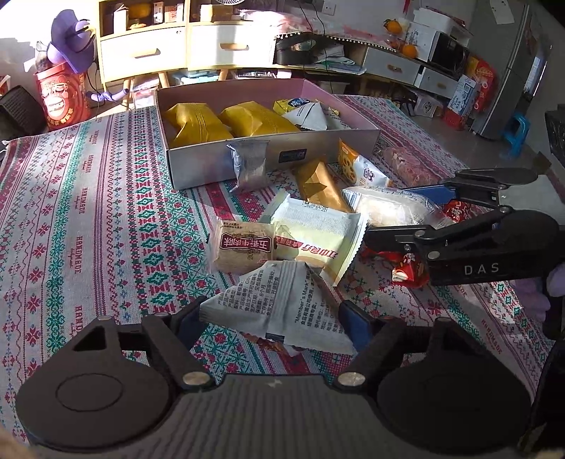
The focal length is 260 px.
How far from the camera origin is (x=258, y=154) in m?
0.220

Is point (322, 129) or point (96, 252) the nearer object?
point (96, 252)

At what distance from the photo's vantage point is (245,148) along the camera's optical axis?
0.218m

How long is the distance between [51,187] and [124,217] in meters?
0.132

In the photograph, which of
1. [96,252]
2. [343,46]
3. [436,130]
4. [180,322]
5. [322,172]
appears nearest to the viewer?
[180,322]

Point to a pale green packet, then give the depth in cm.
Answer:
(314, 235), 19.0 cm

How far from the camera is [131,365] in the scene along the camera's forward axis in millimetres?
59

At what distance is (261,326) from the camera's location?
0.399 feet

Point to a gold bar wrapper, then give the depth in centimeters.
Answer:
(320,184), 23.6 centimeters

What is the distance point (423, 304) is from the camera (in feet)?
0.611

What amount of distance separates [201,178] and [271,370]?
179 millimetres

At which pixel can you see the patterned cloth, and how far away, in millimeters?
[88, 212], 206 millimeters

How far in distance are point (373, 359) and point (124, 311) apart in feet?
0.528

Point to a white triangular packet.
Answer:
[283,304]

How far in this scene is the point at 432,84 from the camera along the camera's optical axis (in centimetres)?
132.5

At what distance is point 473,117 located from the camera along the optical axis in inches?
61.09

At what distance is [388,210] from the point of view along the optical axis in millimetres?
189

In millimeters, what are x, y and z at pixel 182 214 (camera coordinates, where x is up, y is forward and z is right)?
(24, 222, -81)

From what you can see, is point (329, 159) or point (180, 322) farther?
point (329, 159)

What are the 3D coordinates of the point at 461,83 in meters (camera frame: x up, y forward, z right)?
(1.196, 1.335, 1.409)

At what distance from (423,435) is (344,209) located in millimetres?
189

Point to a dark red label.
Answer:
(244,249)

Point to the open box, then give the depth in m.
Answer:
[198,166], 0.226 m
